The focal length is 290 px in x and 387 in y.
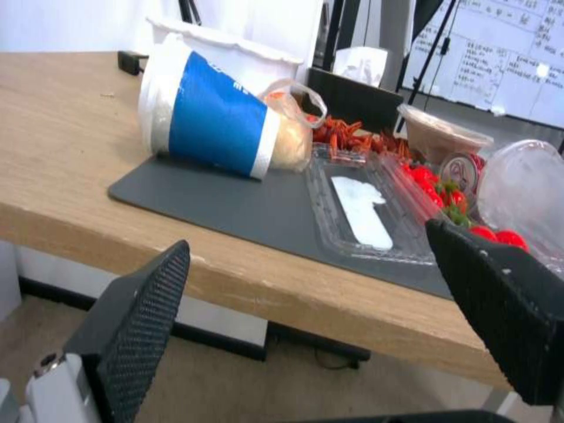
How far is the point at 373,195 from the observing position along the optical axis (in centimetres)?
32.7

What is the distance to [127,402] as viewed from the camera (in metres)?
0.076

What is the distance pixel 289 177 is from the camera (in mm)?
323

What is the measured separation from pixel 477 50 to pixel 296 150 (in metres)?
2.647

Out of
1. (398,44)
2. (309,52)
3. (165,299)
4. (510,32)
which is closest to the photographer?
(165,299)

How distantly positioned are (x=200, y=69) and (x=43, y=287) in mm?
1149

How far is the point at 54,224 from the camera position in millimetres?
189

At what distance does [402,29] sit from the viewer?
1.169m

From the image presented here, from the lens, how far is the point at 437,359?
191 mm

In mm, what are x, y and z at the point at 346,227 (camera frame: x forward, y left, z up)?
(269, -60, -7)

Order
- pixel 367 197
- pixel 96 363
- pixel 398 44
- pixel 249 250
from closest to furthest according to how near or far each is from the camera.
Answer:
pixel 96 363 → pixel 249 250 → pixel 367 197 → pixel 398 44

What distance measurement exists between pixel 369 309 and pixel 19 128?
0.331m

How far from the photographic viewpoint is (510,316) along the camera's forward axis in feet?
0.259

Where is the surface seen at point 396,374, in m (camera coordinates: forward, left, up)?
(1.179, -0.469, -0.484)

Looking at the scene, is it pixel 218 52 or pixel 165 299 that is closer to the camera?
pixel 165 299

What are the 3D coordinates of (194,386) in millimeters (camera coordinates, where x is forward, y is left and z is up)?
(940, 287, -417)

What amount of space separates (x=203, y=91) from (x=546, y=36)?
10.068 feet

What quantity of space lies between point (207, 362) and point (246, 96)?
2.980 ft

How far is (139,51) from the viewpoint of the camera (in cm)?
77.4

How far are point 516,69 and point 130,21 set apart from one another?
9.252ft

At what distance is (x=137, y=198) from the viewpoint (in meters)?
0.218

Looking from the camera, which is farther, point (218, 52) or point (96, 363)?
point (218, 52)

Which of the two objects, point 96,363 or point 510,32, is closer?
point 96,363
